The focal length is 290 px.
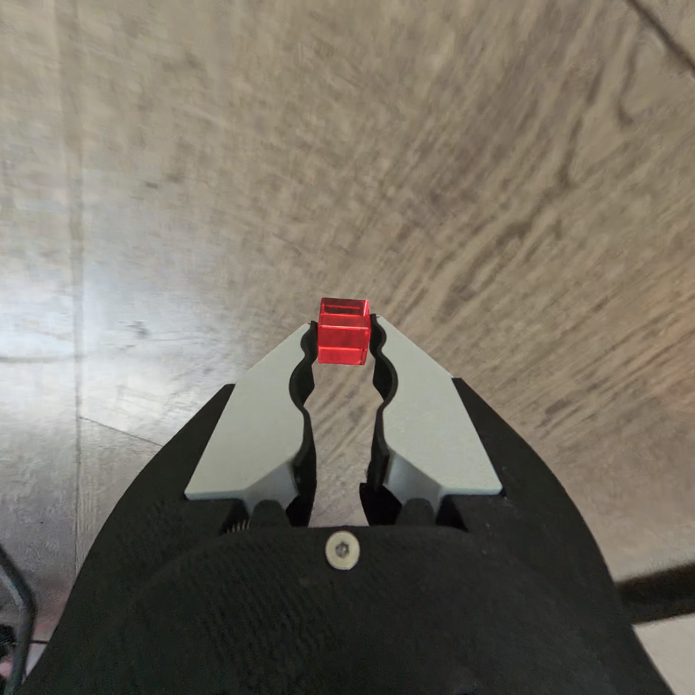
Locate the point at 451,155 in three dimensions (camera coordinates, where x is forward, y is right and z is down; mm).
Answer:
(159, 57, -105)

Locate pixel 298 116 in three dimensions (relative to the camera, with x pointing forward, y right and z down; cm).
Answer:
(15.4, -2.6, -12.2)

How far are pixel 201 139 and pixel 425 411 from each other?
0.616 feet

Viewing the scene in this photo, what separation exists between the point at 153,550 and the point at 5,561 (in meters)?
0.30

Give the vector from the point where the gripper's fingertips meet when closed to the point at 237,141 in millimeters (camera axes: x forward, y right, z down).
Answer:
(9, -60, -101)

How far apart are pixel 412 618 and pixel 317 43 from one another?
0.682 ft

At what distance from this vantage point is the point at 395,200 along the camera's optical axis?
0.570 ft

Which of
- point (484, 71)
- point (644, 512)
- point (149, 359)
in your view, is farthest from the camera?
point (644, 512)

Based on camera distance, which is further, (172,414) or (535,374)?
(172,414)

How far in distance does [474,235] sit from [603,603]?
17.8 centimetres

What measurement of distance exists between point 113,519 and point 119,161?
0.668 feet

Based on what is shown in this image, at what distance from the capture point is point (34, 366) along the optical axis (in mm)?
274

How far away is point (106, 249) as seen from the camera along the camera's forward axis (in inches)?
8.02

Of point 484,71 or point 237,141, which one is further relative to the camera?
point 237,141

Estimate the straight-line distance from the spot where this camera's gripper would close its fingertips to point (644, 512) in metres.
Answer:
0.44

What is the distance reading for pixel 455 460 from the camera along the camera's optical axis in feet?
0.23

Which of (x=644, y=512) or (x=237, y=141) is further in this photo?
(x=644, y=512)

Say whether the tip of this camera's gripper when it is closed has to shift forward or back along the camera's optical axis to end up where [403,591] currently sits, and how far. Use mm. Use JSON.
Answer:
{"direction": "back", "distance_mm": 108}

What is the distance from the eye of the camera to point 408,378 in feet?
0.31

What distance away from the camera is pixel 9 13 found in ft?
0.46

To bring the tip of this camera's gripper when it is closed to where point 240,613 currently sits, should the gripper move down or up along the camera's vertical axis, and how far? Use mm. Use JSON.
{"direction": "down", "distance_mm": 53}

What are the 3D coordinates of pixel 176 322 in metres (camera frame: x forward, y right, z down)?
(0.235, -0.138, -0.020)

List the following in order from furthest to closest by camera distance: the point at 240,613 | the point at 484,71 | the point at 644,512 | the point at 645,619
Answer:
the point at 645,619 → the point at 644,512 → the point at 484,71 → the point at 240,613

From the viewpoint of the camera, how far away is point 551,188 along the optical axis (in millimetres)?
165

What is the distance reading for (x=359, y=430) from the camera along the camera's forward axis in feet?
0.96

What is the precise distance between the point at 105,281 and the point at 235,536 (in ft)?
0.81

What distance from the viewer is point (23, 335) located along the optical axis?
0.25 meters
